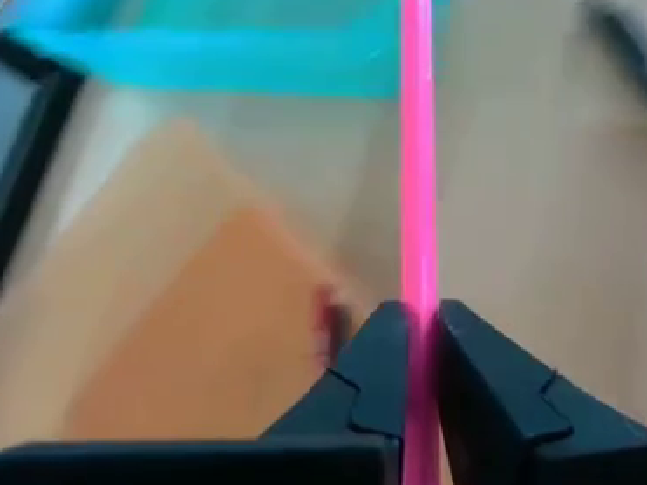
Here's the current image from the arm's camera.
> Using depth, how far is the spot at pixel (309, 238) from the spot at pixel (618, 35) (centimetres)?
The direct distance between the spot at pixel (309, 238) and the spot at pixel (618, 35) works out to 16.1 cm.
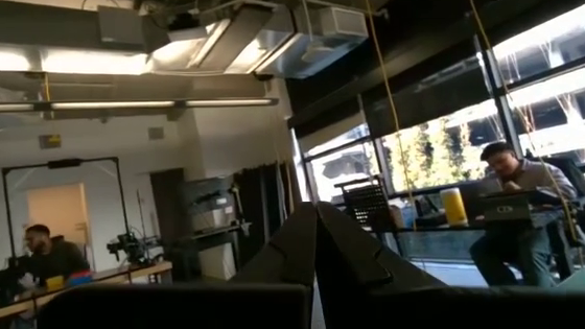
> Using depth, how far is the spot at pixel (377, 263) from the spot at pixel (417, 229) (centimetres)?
The direct distance between the spot at pixel (377, 263) and the spot at pixel (417, 229) works out to 264.9 cm.
